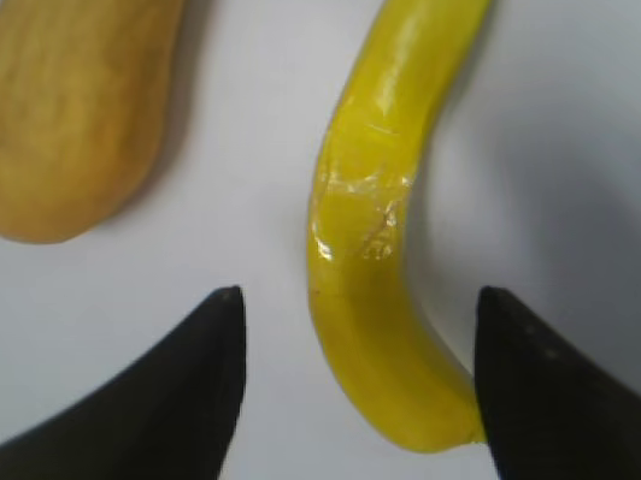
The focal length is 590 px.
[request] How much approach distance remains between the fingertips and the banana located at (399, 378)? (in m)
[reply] 0.052 m.
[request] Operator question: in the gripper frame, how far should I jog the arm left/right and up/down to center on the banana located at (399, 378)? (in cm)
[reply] Right: 1.4 cm / down: 5.3 cm.
